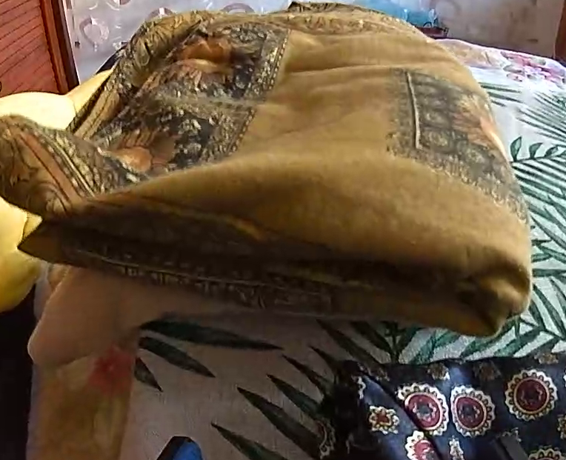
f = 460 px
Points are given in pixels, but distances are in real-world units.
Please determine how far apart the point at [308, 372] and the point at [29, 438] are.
35.0 centimetres
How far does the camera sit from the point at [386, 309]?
13.0 centimetres
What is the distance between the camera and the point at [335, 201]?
11.3 centimetres
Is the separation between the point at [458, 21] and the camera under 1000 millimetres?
Nope
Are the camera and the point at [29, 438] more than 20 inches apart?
Nope
